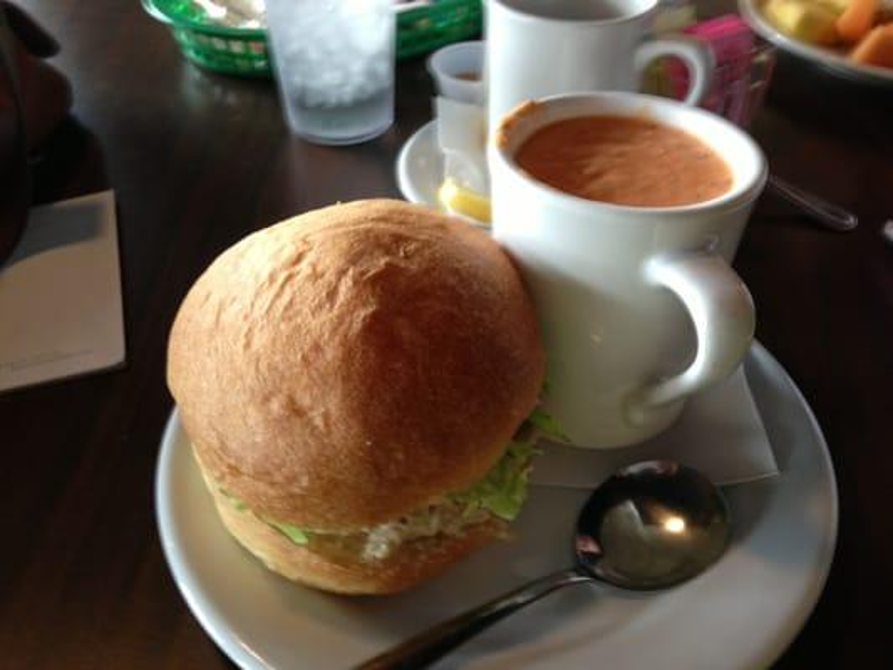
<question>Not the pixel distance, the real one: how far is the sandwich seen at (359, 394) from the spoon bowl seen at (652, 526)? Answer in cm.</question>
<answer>It's about 11.0 centimeters.</answer>
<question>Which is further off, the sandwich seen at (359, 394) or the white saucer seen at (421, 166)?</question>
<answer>It would be the white saucer.</answer>
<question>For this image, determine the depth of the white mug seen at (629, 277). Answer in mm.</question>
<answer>I'd say 363 millimeters.</answer>
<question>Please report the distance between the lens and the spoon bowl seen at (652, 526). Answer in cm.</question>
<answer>Close to 38.5 centimeters.</answer>
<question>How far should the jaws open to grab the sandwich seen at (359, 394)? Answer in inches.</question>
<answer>Looks like 4.2 inches.</answer>
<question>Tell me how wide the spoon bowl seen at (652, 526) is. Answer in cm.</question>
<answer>5.0 centimeters, roughly.</answer>
